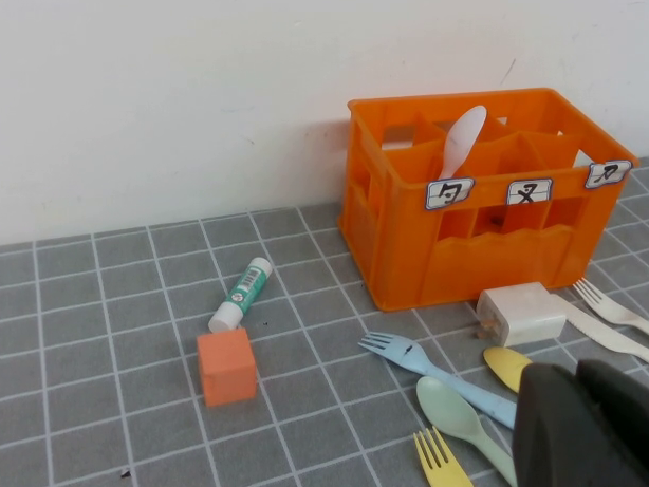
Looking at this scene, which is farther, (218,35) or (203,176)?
(203,176)

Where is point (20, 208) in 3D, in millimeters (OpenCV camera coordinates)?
(-276, -32, 582)

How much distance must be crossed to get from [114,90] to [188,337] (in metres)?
0.217

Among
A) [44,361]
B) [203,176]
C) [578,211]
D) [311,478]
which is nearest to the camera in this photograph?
[311,478]

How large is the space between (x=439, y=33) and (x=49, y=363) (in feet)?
1.448

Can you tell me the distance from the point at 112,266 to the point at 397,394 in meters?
0.283

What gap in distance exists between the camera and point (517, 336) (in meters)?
0.530

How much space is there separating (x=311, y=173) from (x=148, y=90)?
0.611 feet

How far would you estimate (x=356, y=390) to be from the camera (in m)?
0.489

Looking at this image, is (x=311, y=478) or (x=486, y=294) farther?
(x=486, y=294)

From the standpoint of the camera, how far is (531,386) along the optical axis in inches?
4.11

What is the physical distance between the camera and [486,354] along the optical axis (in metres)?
0.525

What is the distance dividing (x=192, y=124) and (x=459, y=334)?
0.302 metres

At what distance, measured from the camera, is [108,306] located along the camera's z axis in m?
0.542

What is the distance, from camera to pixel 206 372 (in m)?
0.448

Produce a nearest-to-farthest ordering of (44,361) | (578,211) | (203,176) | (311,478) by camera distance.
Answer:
(311,478)
(44,361)
(578,211)
(203,176)

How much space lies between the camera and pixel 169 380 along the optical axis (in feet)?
1.588

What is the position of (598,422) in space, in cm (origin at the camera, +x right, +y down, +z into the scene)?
(3.8, 2.5, 8.9)

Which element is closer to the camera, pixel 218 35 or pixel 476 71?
pixel 218 35

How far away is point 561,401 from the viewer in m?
0.094

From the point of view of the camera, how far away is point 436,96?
0.604 metres

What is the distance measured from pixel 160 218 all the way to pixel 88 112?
0.131 metres

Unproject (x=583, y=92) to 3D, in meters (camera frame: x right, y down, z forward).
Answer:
(0.282, -0.164, 0.704)
